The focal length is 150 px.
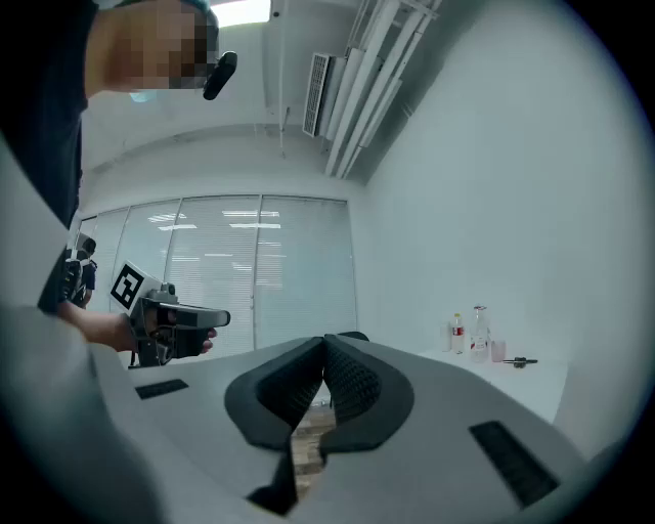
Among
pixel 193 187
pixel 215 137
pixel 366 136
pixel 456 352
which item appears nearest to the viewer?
pixel 456 352

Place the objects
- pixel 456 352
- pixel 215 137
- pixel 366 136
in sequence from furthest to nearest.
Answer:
pixel 215 137 > pixel 366 136 > pixel 456 352

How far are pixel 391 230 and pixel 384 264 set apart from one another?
0.38m

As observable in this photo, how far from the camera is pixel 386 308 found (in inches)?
60.89

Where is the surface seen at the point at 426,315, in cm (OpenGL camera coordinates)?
(75.2, -42.2, -101.3)

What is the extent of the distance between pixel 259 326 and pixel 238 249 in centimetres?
85.8

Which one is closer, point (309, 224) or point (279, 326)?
point (279, 326)

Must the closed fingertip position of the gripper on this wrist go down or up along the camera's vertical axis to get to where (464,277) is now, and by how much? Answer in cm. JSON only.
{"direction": "down", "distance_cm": 5.5}

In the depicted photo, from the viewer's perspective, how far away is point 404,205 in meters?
1.31

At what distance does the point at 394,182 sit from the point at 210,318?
1.78m

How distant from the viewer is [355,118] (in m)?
1.29

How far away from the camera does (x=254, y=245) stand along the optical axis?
161.4 cm

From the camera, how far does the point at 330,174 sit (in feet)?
6.65

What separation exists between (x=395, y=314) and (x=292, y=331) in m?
1.04

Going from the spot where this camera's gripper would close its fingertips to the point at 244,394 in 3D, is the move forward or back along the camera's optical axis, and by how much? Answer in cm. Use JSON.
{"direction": "back", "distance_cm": 6.3}

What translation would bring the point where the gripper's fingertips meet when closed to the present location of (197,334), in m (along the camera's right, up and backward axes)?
(-0.191, -0.061, -0.076)

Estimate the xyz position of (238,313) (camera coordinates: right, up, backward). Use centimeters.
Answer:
(-89.2, -54.9, -141.1)

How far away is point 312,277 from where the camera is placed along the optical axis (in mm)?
1664

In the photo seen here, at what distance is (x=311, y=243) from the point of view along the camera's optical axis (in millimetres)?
1762

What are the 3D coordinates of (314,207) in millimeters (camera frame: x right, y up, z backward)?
(-149, 666, -1892)

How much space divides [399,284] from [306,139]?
2579 mm

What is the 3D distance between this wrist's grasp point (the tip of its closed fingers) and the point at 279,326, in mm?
1572

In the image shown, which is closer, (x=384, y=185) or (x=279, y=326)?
(x=279, y=326)

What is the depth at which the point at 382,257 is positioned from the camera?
5.527 ft

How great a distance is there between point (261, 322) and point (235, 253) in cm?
79.2

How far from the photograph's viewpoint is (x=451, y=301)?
2.667 ft

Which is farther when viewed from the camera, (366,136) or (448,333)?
(366,136)
